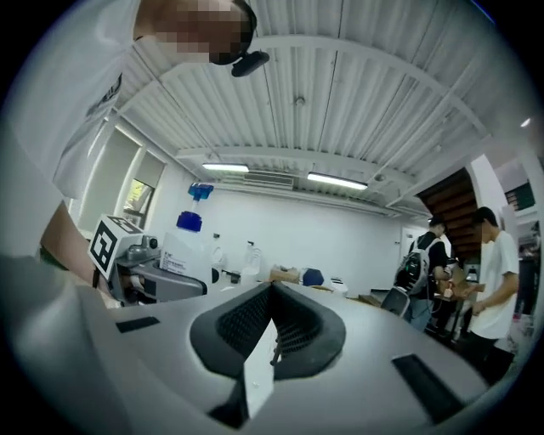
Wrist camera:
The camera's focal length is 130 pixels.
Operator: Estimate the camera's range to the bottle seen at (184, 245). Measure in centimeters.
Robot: 14.2 cm
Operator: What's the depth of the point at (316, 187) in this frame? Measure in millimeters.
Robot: 3434 mm
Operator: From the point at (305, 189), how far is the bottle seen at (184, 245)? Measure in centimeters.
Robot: 377.0 cm
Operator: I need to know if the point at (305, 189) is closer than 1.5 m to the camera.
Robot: No
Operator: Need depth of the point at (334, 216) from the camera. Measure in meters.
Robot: 3.398 m
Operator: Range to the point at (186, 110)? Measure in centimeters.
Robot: 152.6 cm
